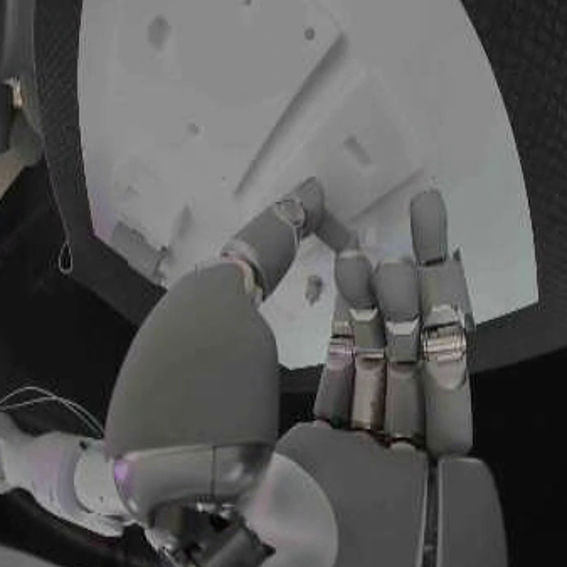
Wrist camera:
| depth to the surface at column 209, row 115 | 11.9 centimetres. |
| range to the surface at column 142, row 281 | 34.6 centimetres. |
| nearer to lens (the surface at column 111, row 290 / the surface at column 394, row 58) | The surface at column 394, row 58. |
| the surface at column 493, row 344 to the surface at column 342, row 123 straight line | 25.4 centimetres. |
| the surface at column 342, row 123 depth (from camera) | 10.3 centimetres. |
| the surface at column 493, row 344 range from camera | 18.9 centimetres. |
